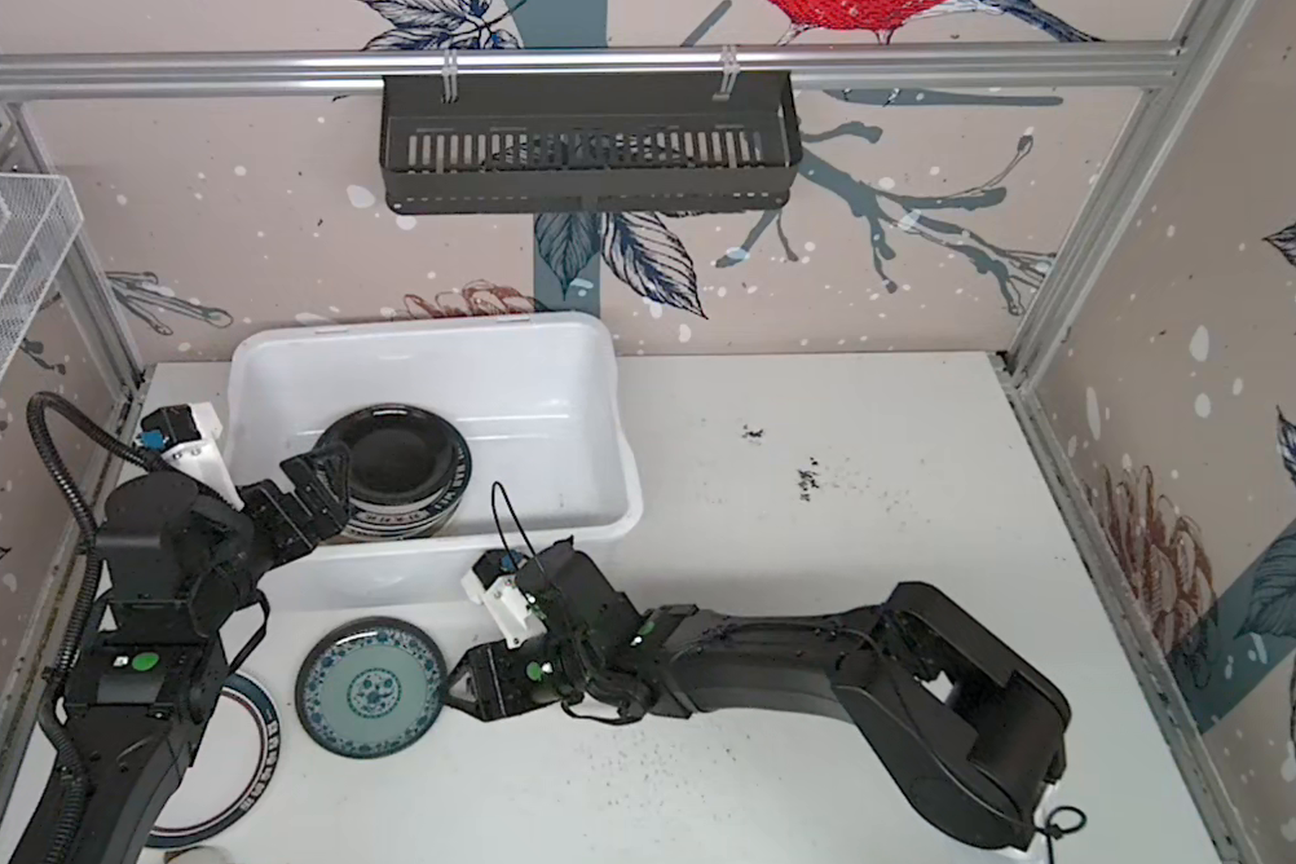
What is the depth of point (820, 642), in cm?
58.2
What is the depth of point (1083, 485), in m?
1.165
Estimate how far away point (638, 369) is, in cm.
126.0
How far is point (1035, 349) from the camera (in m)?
1.246
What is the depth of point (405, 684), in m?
0.958
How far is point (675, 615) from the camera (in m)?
0.731
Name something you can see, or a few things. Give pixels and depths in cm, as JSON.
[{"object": "black plate", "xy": [413, 444], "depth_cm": 111.4}, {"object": "teal patterned small plate", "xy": [370, 686], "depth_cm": 95.1}]
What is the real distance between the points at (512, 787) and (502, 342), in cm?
49.2
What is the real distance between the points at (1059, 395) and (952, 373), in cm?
15.5
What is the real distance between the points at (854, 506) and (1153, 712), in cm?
35.6
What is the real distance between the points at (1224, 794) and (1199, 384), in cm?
40.6
